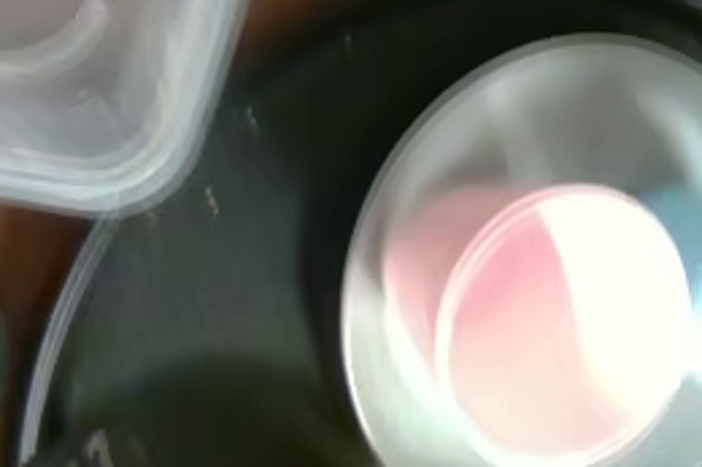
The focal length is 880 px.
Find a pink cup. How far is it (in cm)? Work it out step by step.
Position in the image: (538, 292)
Opposite edges: (438, 380), (670, 237)
Apparent size = √((670 - 438)² + (380 - 237)²) = 273 px
Physical size ≈ 7.7 cm
Depth = focal length × physical size / apparent size = 880 × 7.7 / 273 = 24.8 cm
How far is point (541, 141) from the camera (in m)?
0.326
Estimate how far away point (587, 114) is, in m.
0.331
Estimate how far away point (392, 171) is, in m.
0.303
